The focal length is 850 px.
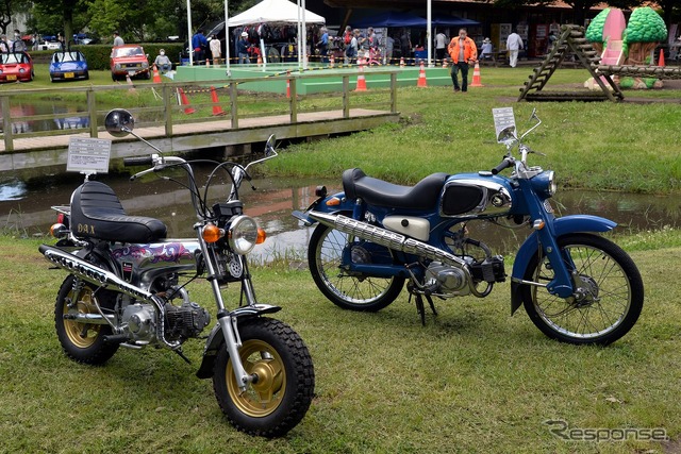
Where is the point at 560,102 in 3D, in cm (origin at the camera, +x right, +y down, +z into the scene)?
(514, -291, 1986)

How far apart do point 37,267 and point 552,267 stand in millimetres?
4774

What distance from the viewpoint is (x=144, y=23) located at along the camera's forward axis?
52469mm

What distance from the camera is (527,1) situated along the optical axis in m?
40.8

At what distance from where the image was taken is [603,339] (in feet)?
17.7

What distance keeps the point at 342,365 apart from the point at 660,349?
1984 mm

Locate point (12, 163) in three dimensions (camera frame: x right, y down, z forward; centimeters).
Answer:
(-544, -106, 1409)

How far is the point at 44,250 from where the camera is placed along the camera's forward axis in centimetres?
513

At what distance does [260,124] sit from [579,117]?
6.62 m

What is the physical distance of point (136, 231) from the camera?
4.70 meters

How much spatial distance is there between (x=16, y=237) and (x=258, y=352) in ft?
23.8

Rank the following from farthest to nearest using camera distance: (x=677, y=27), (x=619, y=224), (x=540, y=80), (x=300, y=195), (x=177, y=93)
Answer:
(x=677, y=27) → (x=540, y=80) → (x=177, y=93) → (x=300, y=195) → (x=619, y=224)

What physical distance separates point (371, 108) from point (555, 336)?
15.6 meters

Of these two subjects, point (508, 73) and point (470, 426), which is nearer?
point (470, 426)

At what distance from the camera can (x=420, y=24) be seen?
40188mm

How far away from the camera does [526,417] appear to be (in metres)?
4.45

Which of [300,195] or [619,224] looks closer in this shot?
[619,224]

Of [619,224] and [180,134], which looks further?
[180,134]

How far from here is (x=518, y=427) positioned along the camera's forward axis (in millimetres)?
4336

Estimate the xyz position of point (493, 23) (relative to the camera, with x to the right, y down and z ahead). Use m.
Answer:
(7.83, -10.43, 43.59)

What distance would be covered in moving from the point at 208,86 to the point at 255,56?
688 inches

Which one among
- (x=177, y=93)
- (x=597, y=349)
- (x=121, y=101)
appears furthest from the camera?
(x=121, y=101)

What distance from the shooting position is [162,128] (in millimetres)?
16422
